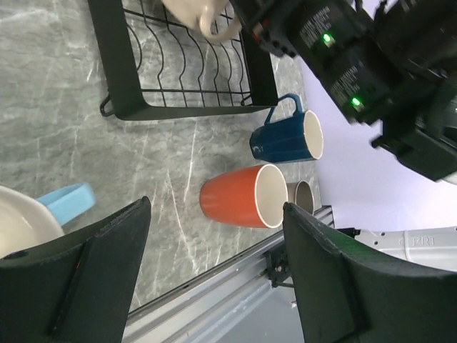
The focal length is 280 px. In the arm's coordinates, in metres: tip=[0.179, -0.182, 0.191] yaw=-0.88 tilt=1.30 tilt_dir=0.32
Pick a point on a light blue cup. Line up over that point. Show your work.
Light blue cup: pixel (68, 201)
Going straight down, the gripper lands at: (65, 218)
Gap right in the image: about -0.041 m
Gap up in the image: about 0.004 m
Image right, in the arm's axes = (cos(yaw), sin(yaw)) = (cos(-0.88), sin(-0.88)) = (0.637, -0.771)
Image up, in the arm's axes = (-sin(yaw), cos(yaw)) = (0.771, 0.637)
Move = gap right * image right + gap up * image up = -0.041 * (0.637, -0.771) + 0.004 * (0.771, 0.637) = (-0.023, 0.034) m
Target = tip + move = (0.179, -0.182) + (-0.023, 0.034) = (0.156, -0.148) m
Distance to move = sqrt((-0.023)^2 + 0.034^2) = 0.041 m
Lined up before moving (within 0.02 m)? 0.041 >= 0.02, so no
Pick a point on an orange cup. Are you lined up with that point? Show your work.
Orange cup: pixel (248, 196)
Going straight down, the gripper lands at: (65, 218)
Gap right in the image: about 0.163 m
Gap up in the image: about 0.034 m
Image right, in the arm's axes = (cos(yaw), sin(yaw)) = (cos(-0.88), sin(-0.88)) = (0.637, -0.771)
Image up, in the arm's axes = (-sin(yaw), cos(yaw)) = (0.771, 0.637)
Move = gap right * image right + gap up * image up = 0.163 * (0.637, -0.771) + 0.034 * (0.771, 0.637) = (0.130, -0.104) m
Target = tip + move = (0.179, -0.182) + (0.130, -0.104) = (0.309, -0.286) m
Distance to move = sqrt(0.130^2 + (-0.104)^2) = 0.166 m
Lined up (within 0.02 m)? 0.166 >= 0.02, so no
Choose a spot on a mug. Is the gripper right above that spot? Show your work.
Mug: pixel (293, 138)
Going straight down, the gripper lands at: (65, 218)
Gap right in the image: about 0.287 m
Gap up in the image: about 0.143 m
Image right, in the arm's axes = (cos(yaw), sin(yaw)) = (cos(-0.88), sin(-0.88)) = (0.637, -0.771)
Image up, in the arm's axes = (-sin(yaw), cos(yaw)) = (0.771, 0.637)
Move = gap right * image right + gap up * image up = 0.287 * (0.637, -0.771) + 0.143 * (0.771, 0.637) = (0.293, -0.130) m
Target = tip + move = (0.179, -0.182) + (0.293, -0.130) = (0.472, -0.312) m
Distance to move = sqrt(0.293^2 + (-0.130)^2) = 0.321 m
Lined up (within 0.02 m)? 0.321 >= 0.02, so no
